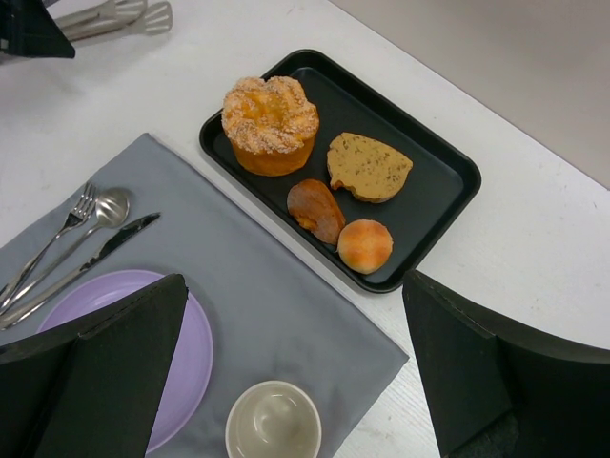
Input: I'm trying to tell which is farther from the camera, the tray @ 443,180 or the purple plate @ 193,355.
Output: the tray
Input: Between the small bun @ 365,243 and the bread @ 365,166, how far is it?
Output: ~4.5 inches
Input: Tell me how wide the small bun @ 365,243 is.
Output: ~2.5 inches
